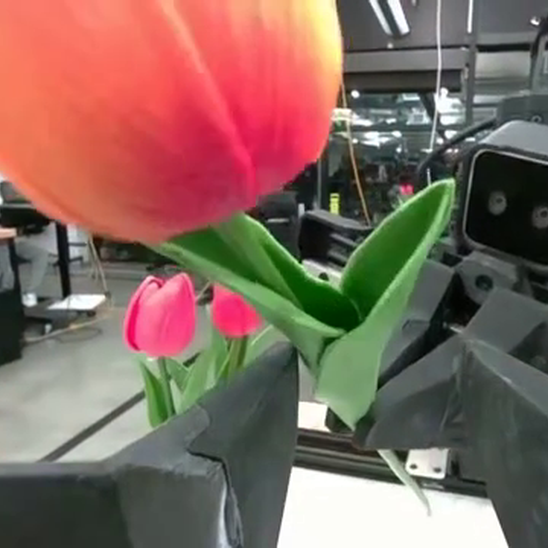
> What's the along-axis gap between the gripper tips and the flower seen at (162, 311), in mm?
I'd say 125 millimeters.
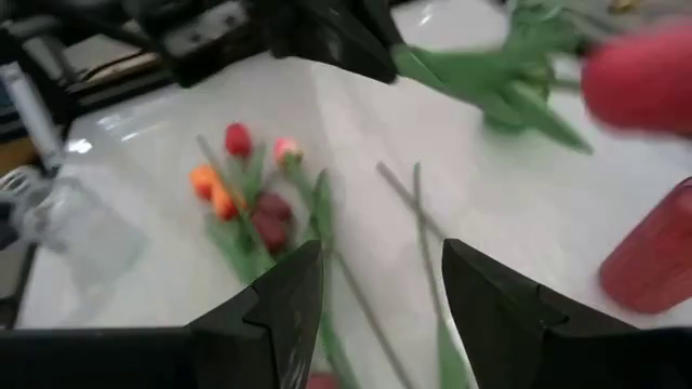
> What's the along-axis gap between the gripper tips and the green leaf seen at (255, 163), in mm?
I'd say 328 millimeters.
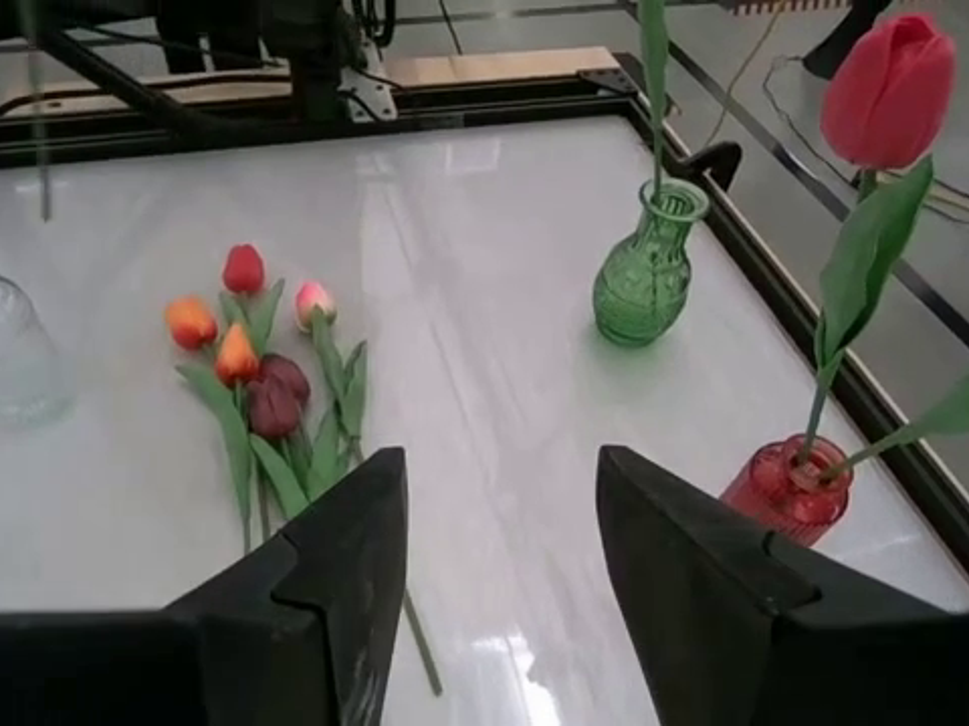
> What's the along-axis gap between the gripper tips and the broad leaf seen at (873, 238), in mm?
I'd say 134 millimeters.
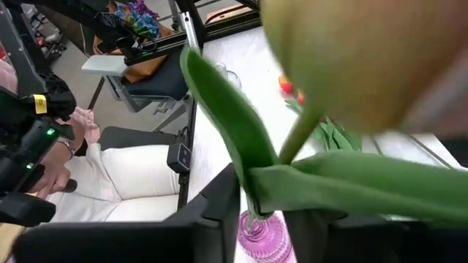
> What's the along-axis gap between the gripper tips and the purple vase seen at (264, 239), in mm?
I'd say 113 millimeters.
